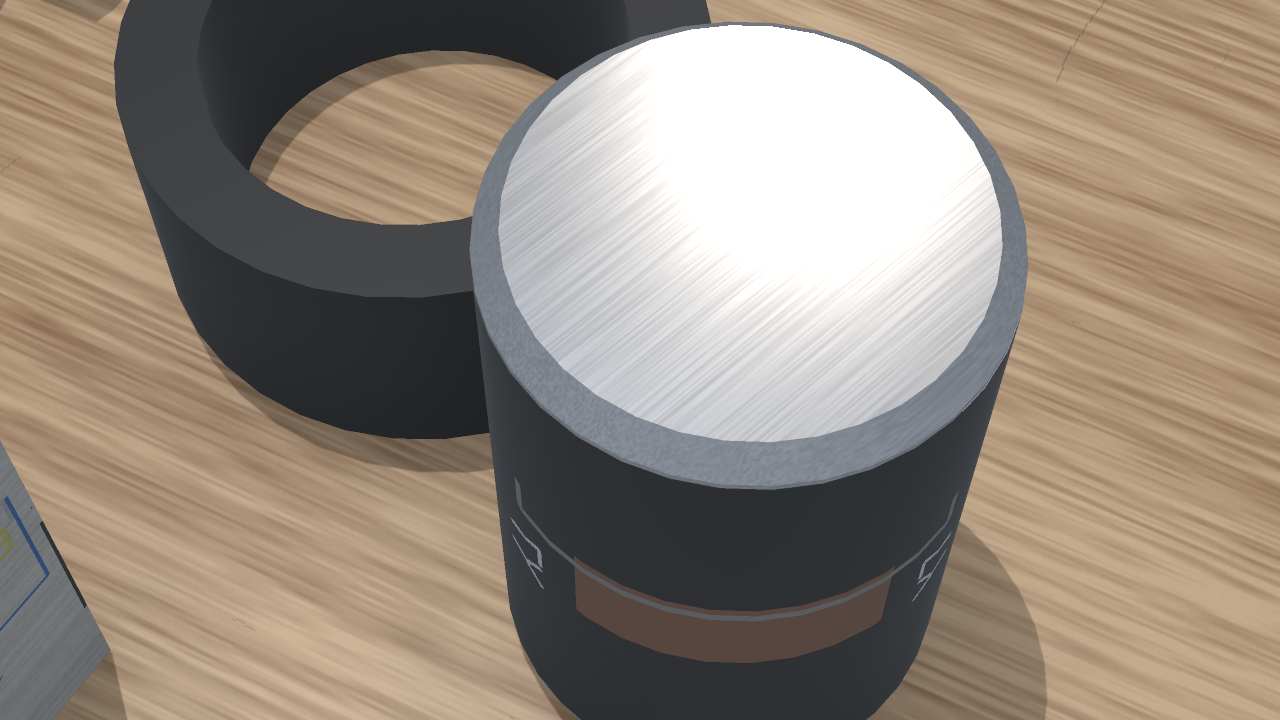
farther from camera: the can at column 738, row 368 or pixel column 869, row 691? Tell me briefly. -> Pixel column 869, row 691.
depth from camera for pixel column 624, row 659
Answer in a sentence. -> The depth is 32.0 cm.
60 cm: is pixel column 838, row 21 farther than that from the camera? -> No.
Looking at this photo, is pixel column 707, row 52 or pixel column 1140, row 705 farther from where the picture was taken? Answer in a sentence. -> I think pixel column 1140, row 705.
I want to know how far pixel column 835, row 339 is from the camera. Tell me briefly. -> Looks like 27.0 cm.
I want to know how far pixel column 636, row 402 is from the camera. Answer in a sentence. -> It's roughly 26.5 cm from the lens.
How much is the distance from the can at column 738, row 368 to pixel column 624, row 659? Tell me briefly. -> About 7.0 cm.
